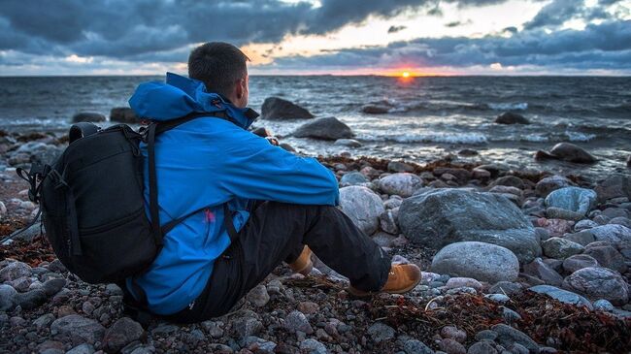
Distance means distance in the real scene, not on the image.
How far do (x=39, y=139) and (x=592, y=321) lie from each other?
18209 millimetres

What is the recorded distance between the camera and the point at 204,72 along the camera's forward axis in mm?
2953

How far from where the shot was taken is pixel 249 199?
288 centimetres

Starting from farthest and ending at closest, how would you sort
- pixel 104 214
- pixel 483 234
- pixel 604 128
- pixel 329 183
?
pixel 604 128
pixel 483 234
pixel 329 183
pixel 104 214

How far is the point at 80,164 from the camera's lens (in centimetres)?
240

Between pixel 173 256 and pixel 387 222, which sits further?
pixel 387 222

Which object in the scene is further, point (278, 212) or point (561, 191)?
point (561, 191)

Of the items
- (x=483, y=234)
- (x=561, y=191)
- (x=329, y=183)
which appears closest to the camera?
(x=329, y=183)

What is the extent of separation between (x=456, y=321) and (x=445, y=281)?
3.83ft

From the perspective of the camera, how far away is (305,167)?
278cm

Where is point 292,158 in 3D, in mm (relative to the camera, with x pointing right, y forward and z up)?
(-136, 2771, 110)

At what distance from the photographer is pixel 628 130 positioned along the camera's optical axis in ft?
62.4

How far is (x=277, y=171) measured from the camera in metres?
2.70

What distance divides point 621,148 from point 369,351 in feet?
52.2

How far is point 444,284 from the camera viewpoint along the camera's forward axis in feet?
14.6

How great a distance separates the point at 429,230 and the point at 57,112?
30543 millimetres

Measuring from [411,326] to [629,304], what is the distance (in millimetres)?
2583

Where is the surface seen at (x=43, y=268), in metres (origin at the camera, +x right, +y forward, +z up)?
(-2.43, 4.13, -0.81)

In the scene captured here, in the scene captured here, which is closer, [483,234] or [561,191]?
[483,234]

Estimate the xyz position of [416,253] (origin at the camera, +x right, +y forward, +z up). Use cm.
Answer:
(123, 560, -93)

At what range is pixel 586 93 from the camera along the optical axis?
4566 cm

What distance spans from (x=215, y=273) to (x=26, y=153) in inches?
482

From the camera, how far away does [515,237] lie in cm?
556
